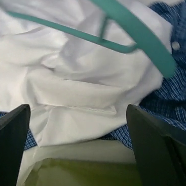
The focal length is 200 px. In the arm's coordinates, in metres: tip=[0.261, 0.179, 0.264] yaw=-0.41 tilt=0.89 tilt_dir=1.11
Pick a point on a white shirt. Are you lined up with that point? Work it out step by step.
White shirt: at (68, 82)
Where the gripper would land if lowered vertically: (71, 98)
Gap right in the picture ≈ -0.006 m
Gap up in the picture ≈ 0.026 m
Picture right, in the arm's axes = (cos(yaw), sin(yaw)) = (cos(-0.41), sin(-0.41)) = (0.917, -0.399)
Picture up, in the arm's axes = (-sin(yaw), cos(yaw)) = (0.399, 0.917)
Move = gap right × picture right + gap up × picture up = -0.006 × (0.917, -0.399) + 0.026 × (0.399, 0.917) = (0.005, 0.026) m
New position = tip + move = (0.261, 0.179) + (0.005, 0.026) = (0.266, 0.205) m
Distance to move = √(0.005² + 0.026²) = 0.026 m
Lined up (within 0.02 m)? 0.026 ≥ 0.02, so no
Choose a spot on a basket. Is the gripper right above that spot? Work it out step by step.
Basket: at (68, 185)
Where the gripper would land if lowered vertically: (71, 98)
Gap right in the picture ≈ -0.007 m
Gap up in the picture ≈ -0.112 m
Picture right, in the arm's axes = (cos(yaw), sin(yaw)) = (cos(-0.41), sin(-0.41)) = (0.917, -0.399)
Picture up, in the arm's axes = (-sin(yaw), cos(yaw)) = (0.399, 0.917)
Move = gap right × picture right + gap up × picture up = -0.007 × (0.917, -0.399) + (-0.112) × (0.399, 0.917) = (-0.051, -0.100) m
New position = tip + move = (0.261, 0.179) + (-0.051, -0.100) = (0.210, 0.079) m
Distance to move = √((-0.051)² + (-0.100)²) = 0.112 m
Lined up (within 0.02 m)? 0.112 ≥ 0.02, so no
